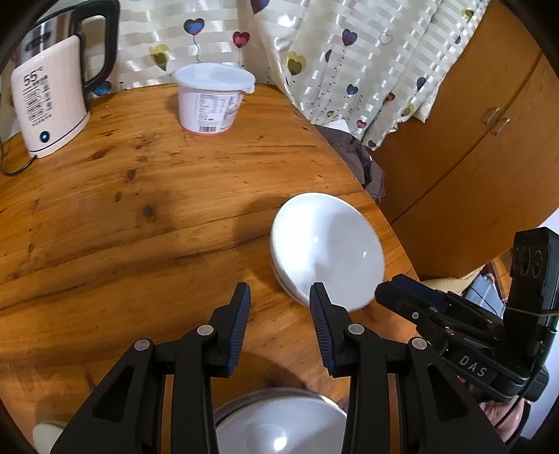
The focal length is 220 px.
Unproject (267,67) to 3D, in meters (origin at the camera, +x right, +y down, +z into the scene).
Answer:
(-0.027, -0.422, 0.421)

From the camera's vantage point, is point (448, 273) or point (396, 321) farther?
point (448, 273)

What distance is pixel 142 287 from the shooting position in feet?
0.526

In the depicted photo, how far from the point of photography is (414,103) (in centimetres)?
58.6

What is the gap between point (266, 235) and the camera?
0.230m

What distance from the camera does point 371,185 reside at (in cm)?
63.6

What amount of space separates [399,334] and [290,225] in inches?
7.99

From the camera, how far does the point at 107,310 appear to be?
137mm

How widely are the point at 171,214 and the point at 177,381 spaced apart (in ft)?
0.611

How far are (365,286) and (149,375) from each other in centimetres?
16.9

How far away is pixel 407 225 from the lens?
0.865 meters

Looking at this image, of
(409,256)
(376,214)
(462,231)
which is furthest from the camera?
(409,256)

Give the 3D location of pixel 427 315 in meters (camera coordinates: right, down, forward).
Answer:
(0.098, 0.053, 0.108)

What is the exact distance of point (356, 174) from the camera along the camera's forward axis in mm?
631

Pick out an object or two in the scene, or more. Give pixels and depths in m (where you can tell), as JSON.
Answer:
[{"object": "wooden cabinet", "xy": [472, 122]}, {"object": "metal dish", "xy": [227, 412], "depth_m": 0.101}, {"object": "pink electric kettle", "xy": [49, 94]}, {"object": "round wooden table", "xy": [122, 224], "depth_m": 0.179}, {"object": "cream plate", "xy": [45, 433]}, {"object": "lidded white tub", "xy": [210, 98], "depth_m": 0.223}]

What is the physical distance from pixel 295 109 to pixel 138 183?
35.8cm

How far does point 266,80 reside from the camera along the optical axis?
0.457m

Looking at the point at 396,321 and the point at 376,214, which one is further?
the point at 376,214
